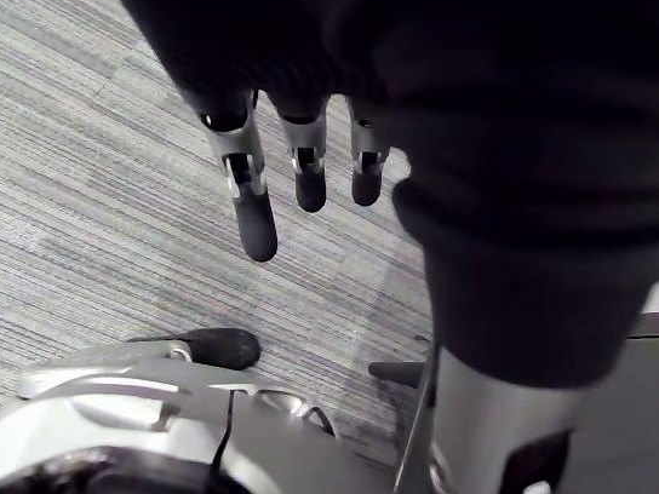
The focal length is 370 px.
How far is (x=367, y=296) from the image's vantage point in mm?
650

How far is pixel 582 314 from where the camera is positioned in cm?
6.2

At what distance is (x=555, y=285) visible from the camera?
2.36 inches

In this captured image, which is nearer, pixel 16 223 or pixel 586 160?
pixel 586 160

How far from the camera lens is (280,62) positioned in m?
0.079

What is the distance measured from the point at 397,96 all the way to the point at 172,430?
0.473ft

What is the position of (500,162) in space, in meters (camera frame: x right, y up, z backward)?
(0.027, 0.013, -0.055)

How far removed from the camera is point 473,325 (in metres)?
0.072

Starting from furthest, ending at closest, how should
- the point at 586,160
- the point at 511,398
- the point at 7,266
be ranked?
the point at 7,266, the point at 511,398, the point at 586,160

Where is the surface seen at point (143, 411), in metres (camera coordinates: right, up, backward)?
(-0.073, -0.065, -0.149)

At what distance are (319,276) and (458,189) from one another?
57.0cm

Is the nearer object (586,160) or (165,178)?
(586,160)

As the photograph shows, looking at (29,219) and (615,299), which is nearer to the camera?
(615,299)

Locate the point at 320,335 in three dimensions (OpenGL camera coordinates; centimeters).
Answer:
(-1.5, -15.0, -61.5)

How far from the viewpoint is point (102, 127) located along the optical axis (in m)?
0.564

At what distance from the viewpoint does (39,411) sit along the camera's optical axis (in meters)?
0.146

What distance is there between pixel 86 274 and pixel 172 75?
546mm

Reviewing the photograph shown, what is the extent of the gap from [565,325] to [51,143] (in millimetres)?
669

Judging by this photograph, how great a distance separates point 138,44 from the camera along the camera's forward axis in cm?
58.6

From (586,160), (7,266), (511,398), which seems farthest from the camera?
(7,266)

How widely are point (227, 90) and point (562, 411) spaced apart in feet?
0.360

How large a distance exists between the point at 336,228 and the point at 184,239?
24.4cm

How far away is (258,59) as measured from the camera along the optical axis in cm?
7.9
